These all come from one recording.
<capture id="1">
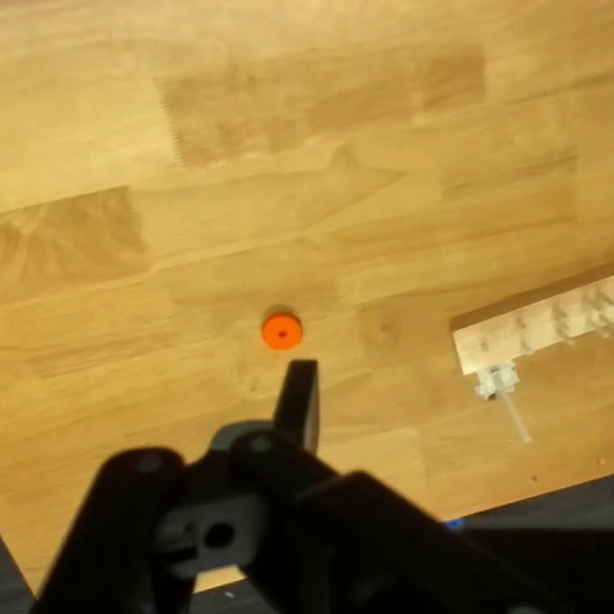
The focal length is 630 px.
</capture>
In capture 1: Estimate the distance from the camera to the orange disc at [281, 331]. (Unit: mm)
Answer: 583
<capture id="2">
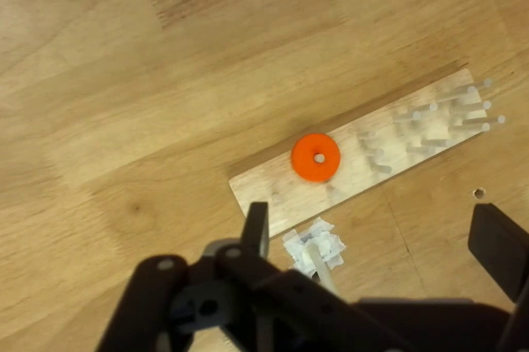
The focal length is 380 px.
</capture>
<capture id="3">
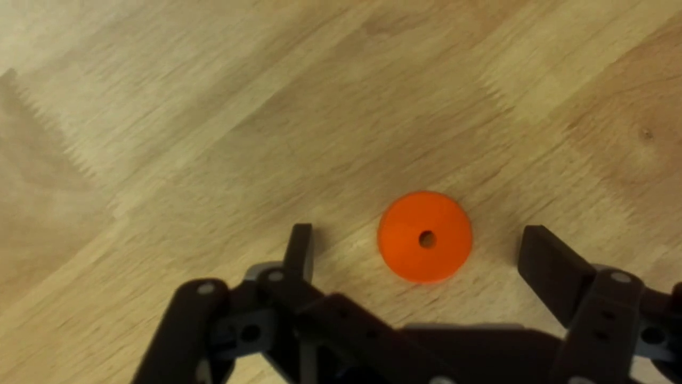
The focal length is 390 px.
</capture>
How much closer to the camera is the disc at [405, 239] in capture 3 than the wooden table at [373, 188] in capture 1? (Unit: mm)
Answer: 405
